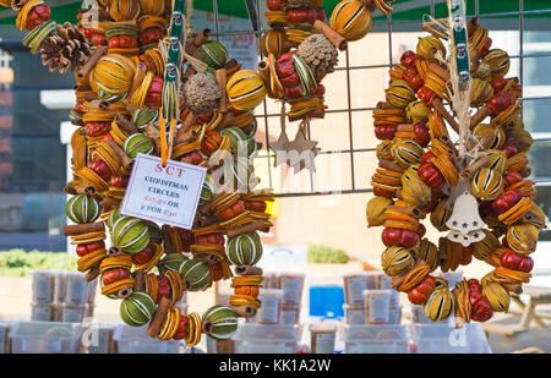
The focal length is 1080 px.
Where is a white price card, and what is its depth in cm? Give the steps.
Pixel: (163, 191)
Edges: (126, 189), (200, 193)
Apparent size = √((200 - 126)² + (193 - 189)²) = 74 px
Real size ≈ 9.5 cm
Depth = focal length × real size / apparent size = 1080 × 9.5 / 74 = 138.6 cm
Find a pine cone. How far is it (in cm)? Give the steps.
Pixel: (65, 49)
Edges: (44, 65), (82, 33)
Apparent size = √((82 - 44)² + (65 - 33)²) = 50 px
Real size ≈ 6.7 cm
Depth = focal length × real size / apparent size = 1080 × 6.7 / 50 = 144.7 cm
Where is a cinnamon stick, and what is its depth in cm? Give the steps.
Pixel: (222, 86)
Edges: (221, 69), (223, 113)
Apparent size = √((223 - 221)² + (113 - 69)²) = 44 px
Real size ≈ 5.9 cm
Depth = focal length × real size / apparent size = 1080 × 5.9 / 44 = 144.8 cm
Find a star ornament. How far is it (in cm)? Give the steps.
Pixel: (301, 152)
Edges: (299, 127), (303, 169)
Apparent size = √((303 - 299)² + (169 - 127)²) = 42 px
Real size ≈ 6.2 cm
Depth = focal length × real size / apparent size = 1080 × 6.2 / 42 = 159.4 cm
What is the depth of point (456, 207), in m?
1.446
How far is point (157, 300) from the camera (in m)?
1.418
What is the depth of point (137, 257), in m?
1.428
